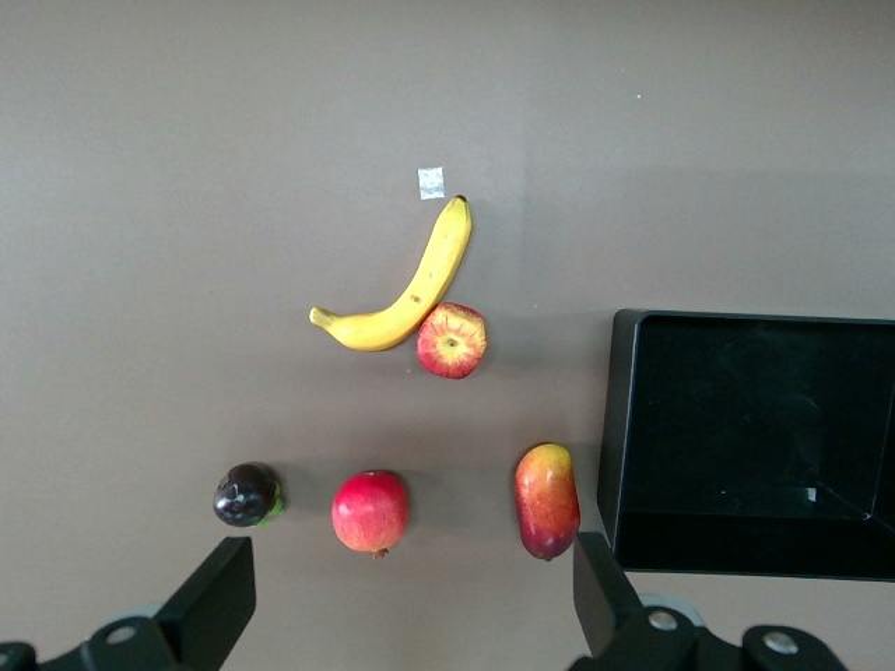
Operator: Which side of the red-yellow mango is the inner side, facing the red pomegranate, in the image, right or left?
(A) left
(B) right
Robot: A
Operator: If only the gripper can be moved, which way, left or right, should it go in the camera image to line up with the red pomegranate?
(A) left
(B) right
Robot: A
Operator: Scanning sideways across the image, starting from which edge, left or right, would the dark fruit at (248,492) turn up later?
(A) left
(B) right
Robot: B
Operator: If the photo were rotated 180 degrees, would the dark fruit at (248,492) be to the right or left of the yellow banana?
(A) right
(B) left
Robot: A
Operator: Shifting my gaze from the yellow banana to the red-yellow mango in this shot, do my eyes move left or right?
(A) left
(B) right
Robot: B
